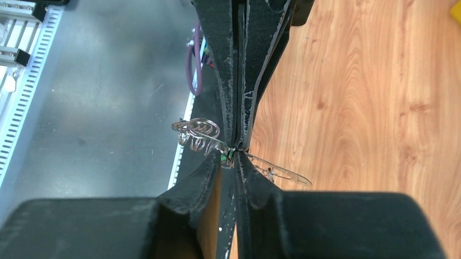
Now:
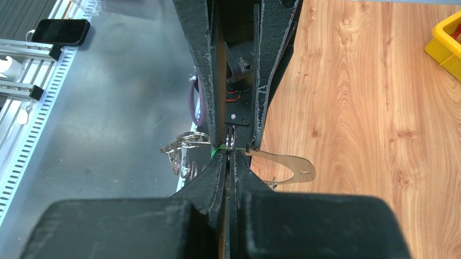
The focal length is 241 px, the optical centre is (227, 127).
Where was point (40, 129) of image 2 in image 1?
[29, 97]
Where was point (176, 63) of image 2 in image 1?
[172, 26]
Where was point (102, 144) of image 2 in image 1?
[95, 114]
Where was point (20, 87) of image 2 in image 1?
[4, 51]
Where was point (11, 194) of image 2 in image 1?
[5, 164]
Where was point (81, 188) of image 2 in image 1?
[76, 159]
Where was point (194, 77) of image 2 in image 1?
[191, 42]
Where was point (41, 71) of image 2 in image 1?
[26, 34]
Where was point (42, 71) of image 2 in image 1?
[27, 33]
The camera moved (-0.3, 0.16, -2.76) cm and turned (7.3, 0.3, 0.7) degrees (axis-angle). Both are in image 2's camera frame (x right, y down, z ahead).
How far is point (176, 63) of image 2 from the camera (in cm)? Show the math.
Match in image 1: (172, 26)
Lens distortion: small
Corrected for the turn = (172, 26) rotated by (-7.3, -0.3, -0.7) degrees = (172, 61)
Shift in x = 172 − 176 = -4 px, too small to triangulate
Estimated depth ≈ 55.1 cm
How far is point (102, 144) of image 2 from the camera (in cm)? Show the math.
Match in image 1: (95, 114)
Lens distortion: small
Corrected for the turn = (95, 114) rotated by (-7.3, -0.3, -0.7) degrees = (93, 146)
Shift in x = 93 − 102 = -9 px, too small to triangulate
Estimated depth ≈ 50.6 cm
